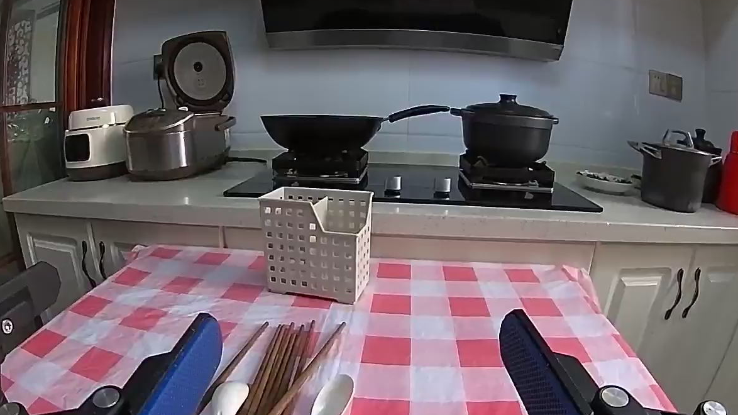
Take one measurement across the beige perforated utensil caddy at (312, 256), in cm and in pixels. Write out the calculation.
Actual size ≈ 16.3 cm
Endpoints: (310, 295), (316, 188)
Size in pixels = sqrt((316 - 310)^2 + (295 - 188)^2) = 107 px
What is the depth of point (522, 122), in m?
0.80
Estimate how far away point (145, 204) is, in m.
0.73
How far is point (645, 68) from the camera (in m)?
1.05
